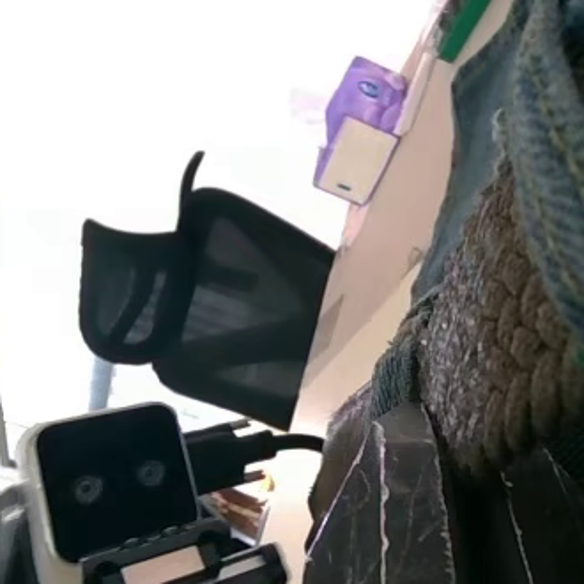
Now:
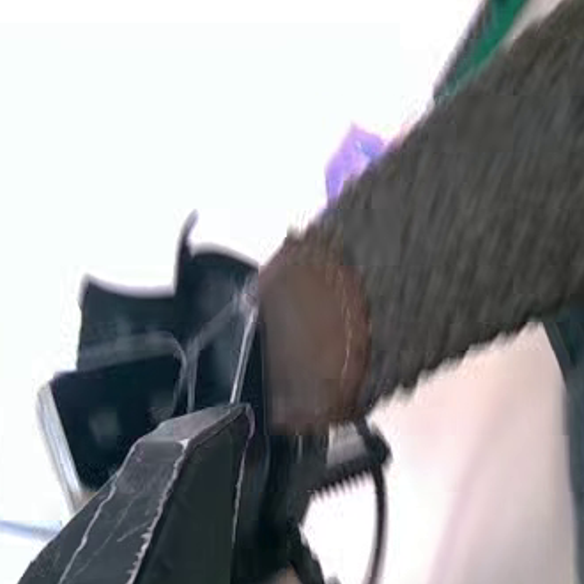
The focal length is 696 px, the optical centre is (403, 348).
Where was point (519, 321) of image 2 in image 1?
moved
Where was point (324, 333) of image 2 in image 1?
moved
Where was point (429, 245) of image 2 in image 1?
moved
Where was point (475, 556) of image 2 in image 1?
hidden
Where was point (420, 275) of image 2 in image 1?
moved
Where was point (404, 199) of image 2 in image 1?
moved
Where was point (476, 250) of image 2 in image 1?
moved
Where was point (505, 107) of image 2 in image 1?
moved
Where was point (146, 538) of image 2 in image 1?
on the gripper
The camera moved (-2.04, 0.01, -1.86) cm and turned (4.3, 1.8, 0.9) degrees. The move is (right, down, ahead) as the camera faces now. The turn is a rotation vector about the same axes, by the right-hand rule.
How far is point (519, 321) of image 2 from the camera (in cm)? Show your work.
Match in image 1: it moved, so can't triangulate
Estimated depth ≈ 11.3 cm
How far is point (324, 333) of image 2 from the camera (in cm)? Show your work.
Match in image 1: it moved, so can't triangulate
Estimated depth ≈ 13.0 cm
